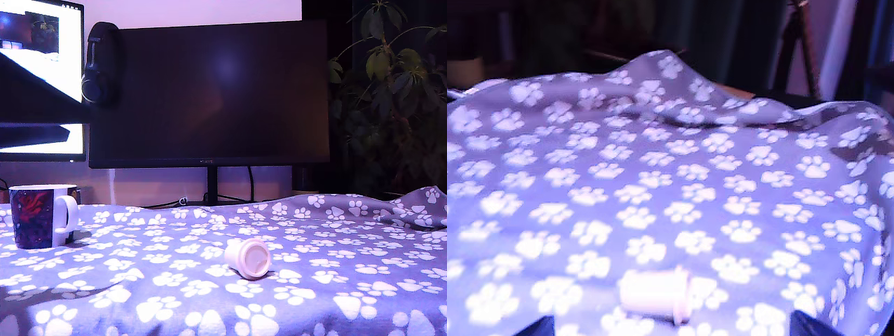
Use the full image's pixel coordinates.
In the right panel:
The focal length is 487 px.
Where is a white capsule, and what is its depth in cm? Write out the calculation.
Pixel: (655, 295)
Edges: (620, 296), (690, 296)
Size in pixels = 690 − 620 = 70 px
Actual size ≈ 4.6 cm
Depth = focal length × actual size / size in pixels = 487 × 4.6 / 70 = 32.0 cm
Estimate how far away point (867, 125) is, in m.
0.520
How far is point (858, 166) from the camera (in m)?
0.489
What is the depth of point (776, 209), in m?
0.444
